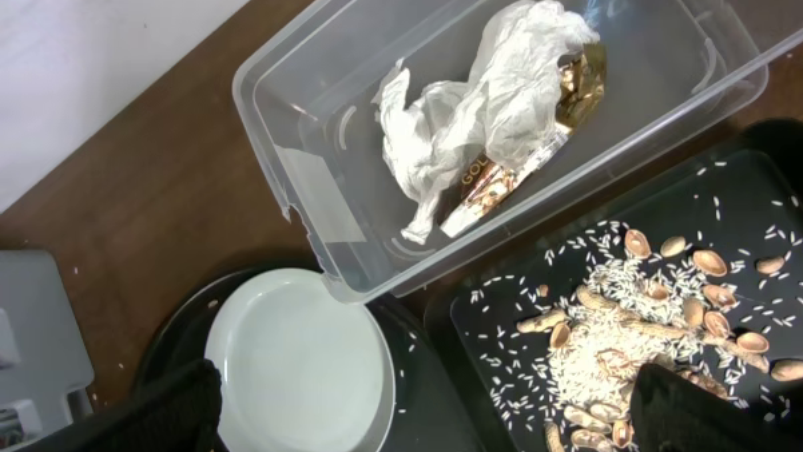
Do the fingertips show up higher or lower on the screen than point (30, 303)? lower
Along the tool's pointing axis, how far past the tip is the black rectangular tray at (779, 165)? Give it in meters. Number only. 0.205
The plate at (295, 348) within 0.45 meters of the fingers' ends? yep
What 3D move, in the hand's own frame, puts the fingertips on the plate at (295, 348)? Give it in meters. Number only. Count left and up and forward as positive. [0.115, -0.189, 0.232]
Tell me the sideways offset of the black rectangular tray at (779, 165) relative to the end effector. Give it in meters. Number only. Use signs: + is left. -0.234
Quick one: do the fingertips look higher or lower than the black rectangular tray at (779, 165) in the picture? lower
